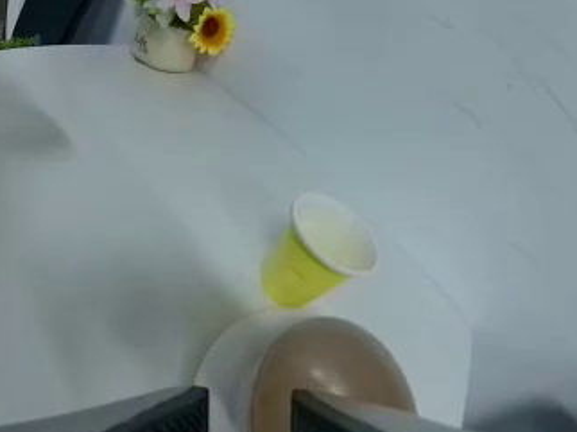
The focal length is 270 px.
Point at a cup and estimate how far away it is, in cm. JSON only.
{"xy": [327, 246], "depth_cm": 20.7}
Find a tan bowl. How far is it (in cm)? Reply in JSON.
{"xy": [353, 371], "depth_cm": 13.8}
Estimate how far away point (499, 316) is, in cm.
30.9
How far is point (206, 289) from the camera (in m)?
0.201
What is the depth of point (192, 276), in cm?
20.2
